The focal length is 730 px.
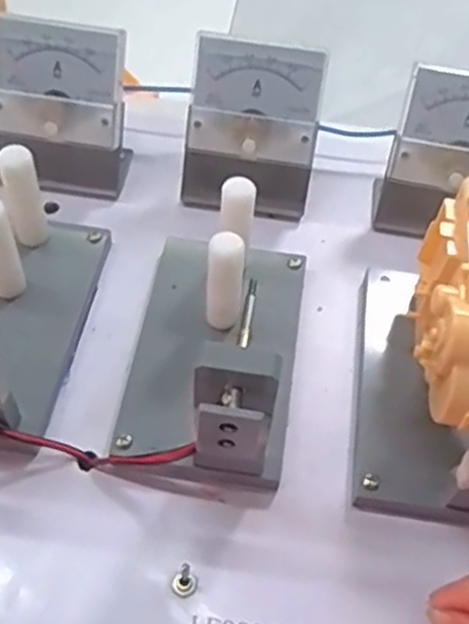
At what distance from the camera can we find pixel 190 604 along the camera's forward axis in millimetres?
262

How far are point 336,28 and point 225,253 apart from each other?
387 millimetres

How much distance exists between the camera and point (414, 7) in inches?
24.65

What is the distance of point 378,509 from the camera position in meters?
0.285

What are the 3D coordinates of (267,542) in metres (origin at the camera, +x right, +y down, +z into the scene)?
(0.013, 0.089, 0.279)

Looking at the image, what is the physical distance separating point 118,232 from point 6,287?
6.9cm

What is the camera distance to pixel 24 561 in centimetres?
27.1

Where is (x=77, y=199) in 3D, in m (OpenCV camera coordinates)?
(-0.081, -0.058, 0.376)

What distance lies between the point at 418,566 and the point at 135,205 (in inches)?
8.72

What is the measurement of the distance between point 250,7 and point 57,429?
1.457ft

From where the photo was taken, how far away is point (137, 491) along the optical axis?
287 mm

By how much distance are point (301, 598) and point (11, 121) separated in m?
0.257

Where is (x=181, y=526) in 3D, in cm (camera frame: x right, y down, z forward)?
(-2.0, 8.3, 28.0)

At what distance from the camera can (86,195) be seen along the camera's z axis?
37.7 cm

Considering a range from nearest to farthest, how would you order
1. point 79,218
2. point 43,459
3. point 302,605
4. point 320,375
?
point 302,605, point 43,459, point 320,375, point 79,218

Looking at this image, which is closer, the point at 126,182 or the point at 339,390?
the point at 339,390

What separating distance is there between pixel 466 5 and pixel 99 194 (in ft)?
1.391

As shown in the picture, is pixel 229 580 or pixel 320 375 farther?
pixel 320 375

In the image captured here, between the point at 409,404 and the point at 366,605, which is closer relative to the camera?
the point at 366,605

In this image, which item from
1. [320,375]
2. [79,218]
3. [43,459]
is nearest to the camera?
[43,459]

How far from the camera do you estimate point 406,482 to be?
287 mm

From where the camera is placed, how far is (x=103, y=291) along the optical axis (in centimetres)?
34.6

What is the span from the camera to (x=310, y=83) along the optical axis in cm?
34.7
